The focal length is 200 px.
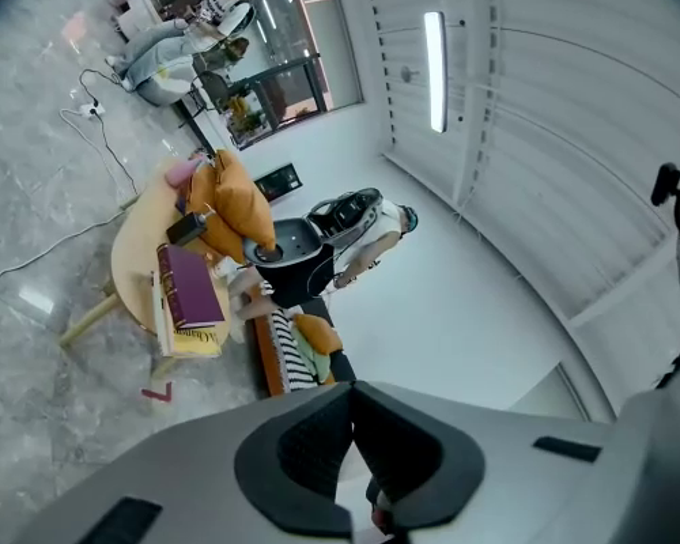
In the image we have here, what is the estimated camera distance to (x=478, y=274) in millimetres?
1999

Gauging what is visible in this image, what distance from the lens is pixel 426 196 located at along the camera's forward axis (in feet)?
9.466

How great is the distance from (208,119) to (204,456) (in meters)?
3.509

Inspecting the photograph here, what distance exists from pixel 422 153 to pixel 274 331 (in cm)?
324.2

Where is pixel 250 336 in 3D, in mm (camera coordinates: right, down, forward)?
(-781, 556, 1666)

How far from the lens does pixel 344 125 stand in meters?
3.061

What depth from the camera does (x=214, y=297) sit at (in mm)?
552

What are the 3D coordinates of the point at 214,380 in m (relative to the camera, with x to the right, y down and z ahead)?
(-0.747, 0.624, 1.012)

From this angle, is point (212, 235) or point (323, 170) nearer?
point (212, 235)

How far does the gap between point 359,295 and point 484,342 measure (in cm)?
136.0

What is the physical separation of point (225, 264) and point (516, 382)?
232.8 centimetres

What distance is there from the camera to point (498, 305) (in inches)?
68.91

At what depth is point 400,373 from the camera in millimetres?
1674

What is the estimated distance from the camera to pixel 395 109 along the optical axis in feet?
9.442

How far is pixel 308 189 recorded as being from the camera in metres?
3.525

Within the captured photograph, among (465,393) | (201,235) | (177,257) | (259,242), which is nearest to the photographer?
(177,257)

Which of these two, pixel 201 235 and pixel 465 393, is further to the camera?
pixel 465 393
